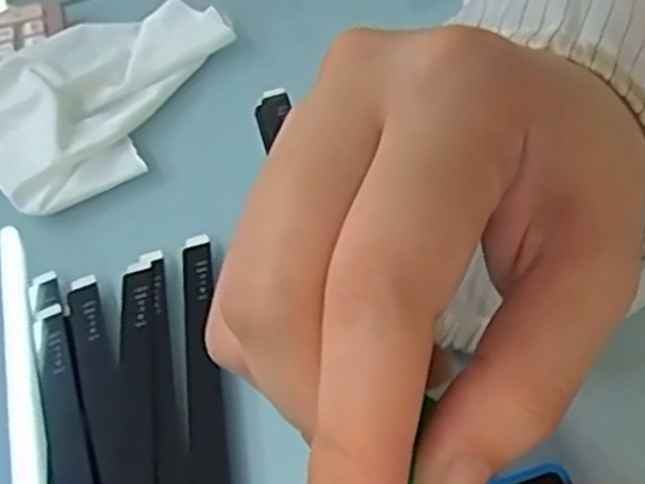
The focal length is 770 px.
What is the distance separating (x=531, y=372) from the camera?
13.2 centimetres

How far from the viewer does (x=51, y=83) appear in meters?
0.368

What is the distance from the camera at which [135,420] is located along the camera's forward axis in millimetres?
248

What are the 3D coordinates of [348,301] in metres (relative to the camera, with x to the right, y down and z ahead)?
(0.004, 0.009, 0.118)

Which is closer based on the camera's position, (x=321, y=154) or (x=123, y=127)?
(x=321, y=154)

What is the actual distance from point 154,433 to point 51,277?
0.091m

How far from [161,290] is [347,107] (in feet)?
0.564

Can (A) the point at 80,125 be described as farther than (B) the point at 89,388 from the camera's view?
Yes

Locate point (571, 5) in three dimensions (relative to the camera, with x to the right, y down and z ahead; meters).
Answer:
(0.061, -0.058, 0.183)

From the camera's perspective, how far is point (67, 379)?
26.5 centimetres

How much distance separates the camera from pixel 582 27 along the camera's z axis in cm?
17.7

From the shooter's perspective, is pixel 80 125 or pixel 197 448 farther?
pixel 80 125

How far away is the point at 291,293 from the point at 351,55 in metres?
0.045

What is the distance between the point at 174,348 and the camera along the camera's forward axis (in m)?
0.266

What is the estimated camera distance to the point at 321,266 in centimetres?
12.6

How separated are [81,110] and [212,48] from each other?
2.74 inches

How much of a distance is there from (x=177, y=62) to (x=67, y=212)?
0.098m

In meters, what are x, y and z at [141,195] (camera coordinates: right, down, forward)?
(-0.073, -0.020, 0.341)

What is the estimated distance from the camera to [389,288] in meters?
0.116

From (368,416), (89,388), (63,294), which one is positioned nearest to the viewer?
(368,416)

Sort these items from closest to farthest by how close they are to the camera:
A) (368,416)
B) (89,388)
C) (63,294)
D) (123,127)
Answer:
(368,416) → (89,388) → (63,294) → (123,127)

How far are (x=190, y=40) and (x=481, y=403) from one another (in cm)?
30.4

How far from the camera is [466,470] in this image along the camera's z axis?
130mm
